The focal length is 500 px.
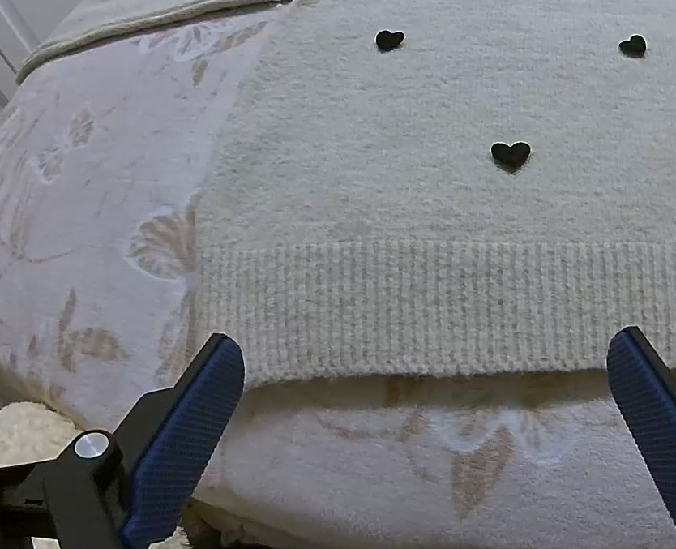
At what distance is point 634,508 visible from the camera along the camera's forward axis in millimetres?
166

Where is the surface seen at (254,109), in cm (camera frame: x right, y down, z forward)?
(-5.6, -10.3, 30.6)

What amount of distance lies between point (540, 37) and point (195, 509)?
0.349 m

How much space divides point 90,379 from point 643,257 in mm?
289

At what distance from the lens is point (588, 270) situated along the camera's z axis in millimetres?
201

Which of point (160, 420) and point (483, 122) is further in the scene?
point (483, 122)

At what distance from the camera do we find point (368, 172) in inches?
10.19

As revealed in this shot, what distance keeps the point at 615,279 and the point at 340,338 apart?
125mm

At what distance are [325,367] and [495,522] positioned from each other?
3.93 inches

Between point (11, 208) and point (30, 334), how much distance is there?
0.125 metres

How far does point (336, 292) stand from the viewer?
0.231 metres

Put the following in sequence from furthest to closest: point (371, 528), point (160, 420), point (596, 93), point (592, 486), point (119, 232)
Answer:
point (119, 232) > point (596, 93) > point (371, 528) > point (592, 486) > point (160, 420)

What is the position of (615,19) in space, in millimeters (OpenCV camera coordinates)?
(185, -171, 268)

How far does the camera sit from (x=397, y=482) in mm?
203

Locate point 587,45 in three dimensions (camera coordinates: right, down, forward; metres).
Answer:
(0.155, -0.144, 0.264)

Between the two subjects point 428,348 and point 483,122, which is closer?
point 428,348

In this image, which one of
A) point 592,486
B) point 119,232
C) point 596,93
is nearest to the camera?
point 592,486

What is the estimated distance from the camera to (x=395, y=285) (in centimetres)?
22.4

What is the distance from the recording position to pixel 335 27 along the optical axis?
1.075 ft

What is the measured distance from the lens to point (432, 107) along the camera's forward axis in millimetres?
270

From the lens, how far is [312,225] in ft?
0.827

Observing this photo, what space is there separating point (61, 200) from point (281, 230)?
0.618 ft
